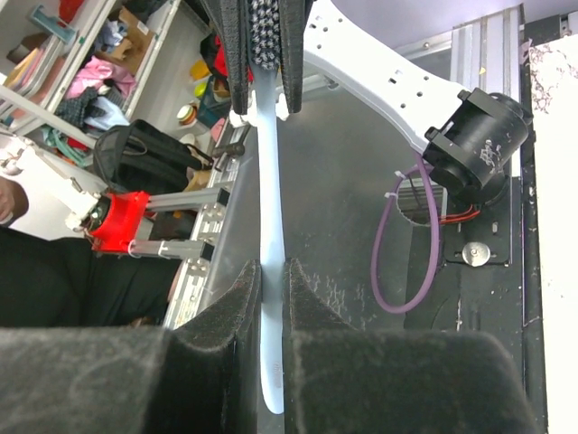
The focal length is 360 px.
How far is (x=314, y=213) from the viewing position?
578 mm

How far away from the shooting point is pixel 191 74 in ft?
8.258

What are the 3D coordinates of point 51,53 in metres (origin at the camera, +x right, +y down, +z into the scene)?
(-1.096, -0.756, 1.596)

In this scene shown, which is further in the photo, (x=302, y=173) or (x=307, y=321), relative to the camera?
(x=302, y=173)

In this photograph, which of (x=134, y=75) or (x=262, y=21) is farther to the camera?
(x=134, y=75)

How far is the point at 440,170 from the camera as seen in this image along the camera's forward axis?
35.2cm

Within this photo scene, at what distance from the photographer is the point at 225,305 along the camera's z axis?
3.64 inches

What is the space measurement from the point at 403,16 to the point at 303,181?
0.307 meters

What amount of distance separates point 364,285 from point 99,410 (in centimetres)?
46.8

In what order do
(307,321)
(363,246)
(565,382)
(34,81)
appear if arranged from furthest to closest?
(34,81), (363,246), (565,382), (307,321)

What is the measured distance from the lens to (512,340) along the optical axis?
1.190 feet

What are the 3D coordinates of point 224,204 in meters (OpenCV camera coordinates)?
(-0.137, -0.030, 0.722)

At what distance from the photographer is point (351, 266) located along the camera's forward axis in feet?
1.638

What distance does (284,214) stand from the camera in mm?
619

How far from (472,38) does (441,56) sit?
0.049 metres

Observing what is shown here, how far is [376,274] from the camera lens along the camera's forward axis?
18.28 inches

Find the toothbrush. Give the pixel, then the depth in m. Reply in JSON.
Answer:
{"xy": [269, 181], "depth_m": 0.124}

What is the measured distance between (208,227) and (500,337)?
54.7 cm
